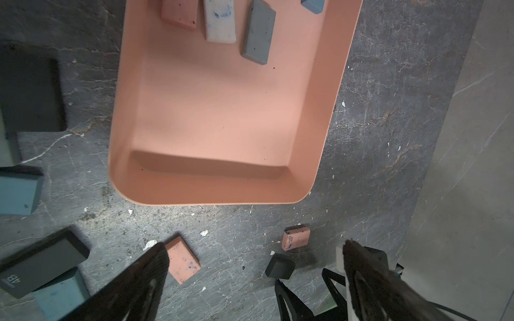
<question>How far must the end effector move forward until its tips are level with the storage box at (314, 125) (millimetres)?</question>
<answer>133 millimetres</answer>
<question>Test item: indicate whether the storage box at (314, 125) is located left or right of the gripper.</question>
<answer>Right</answer>
